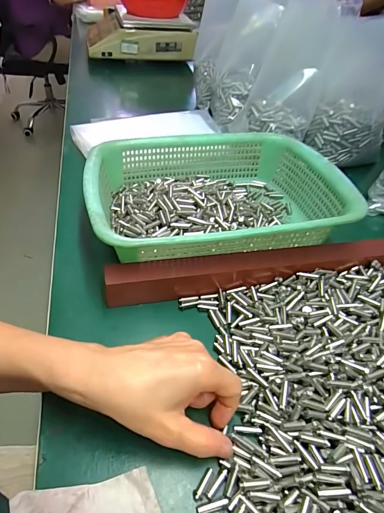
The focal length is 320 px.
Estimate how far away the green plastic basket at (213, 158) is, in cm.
40.5
